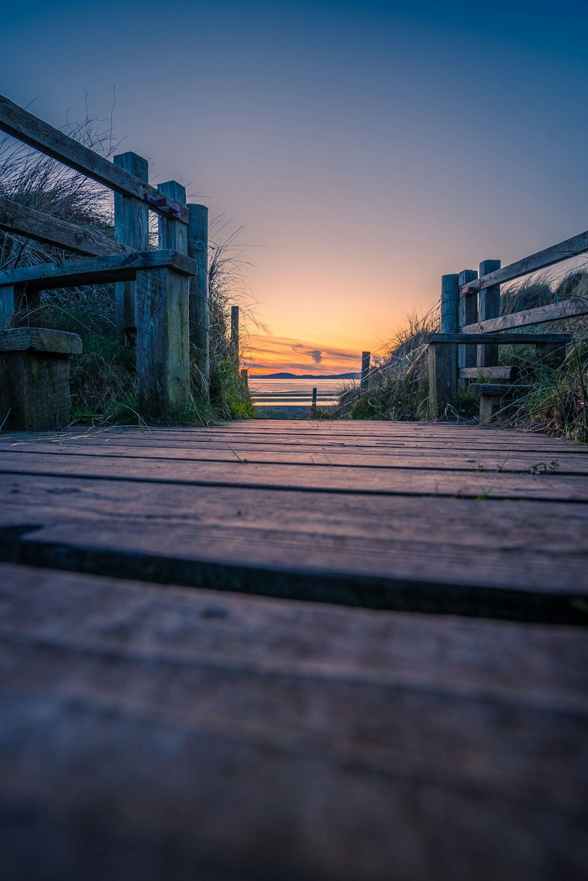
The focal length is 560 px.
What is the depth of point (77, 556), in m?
0.862
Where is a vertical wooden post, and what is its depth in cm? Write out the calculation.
Location: (164, 323)
Edge pixels: (160, 417), (171, 181)
Span in pixels = √((171 - 160)² + (417 - 181)²) = 236 px
Actual span ≈ 105.0 cm
Depth = focal length · actual span / span in pixels = 560 · 105.0 / 236 = 249.2 cm
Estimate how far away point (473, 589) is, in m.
0.788
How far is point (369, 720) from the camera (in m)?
0.680
